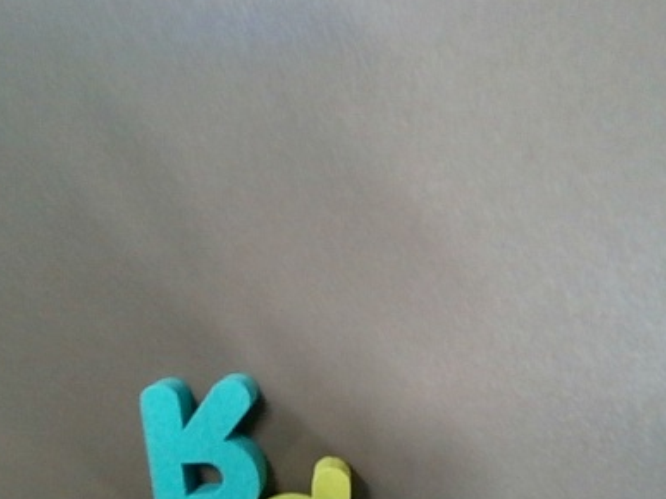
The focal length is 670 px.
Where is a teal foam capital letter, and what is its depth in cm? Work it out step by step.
Position in the image: (188, 437)
Opposite edges: (148, 456), (256, 445)
Apparent size = sqrt((256 - 148)**2 + (456 - 445)**2) = 109 px
Actual size ~ 2.4 cm
Depth = focal length * actual size / apparent size = 670 * 2.4 / 109 = 14.8 cm
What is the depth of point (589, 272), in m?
0.14
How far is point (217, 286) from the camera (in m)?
0.15
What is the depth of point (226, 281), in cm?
14.9
